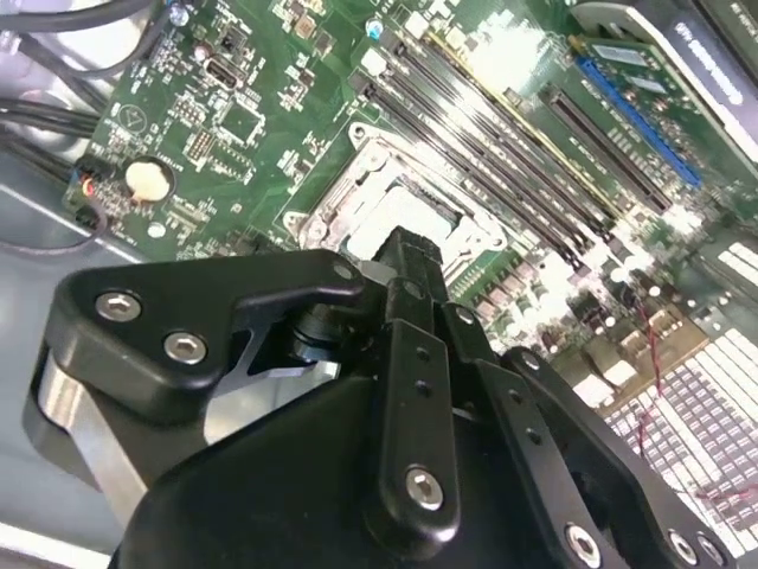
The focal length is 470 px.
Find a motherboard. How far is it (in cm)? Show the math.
Position in the image: (540, 142)
Edge pixels: (130, 69), (719, 226)
Size in the image = sqrt((719 - 130)^2 + (226 - 69)^2) = 610 px
Real size ≈ 31.0 cm
Depth = focal length * real size / size in the image = 470 * 31.0 / 610 = 23.9 cm
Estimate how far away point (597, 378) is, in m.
0.273
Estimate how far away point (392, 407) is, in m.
0.077
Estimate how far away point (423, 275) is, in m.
0.142
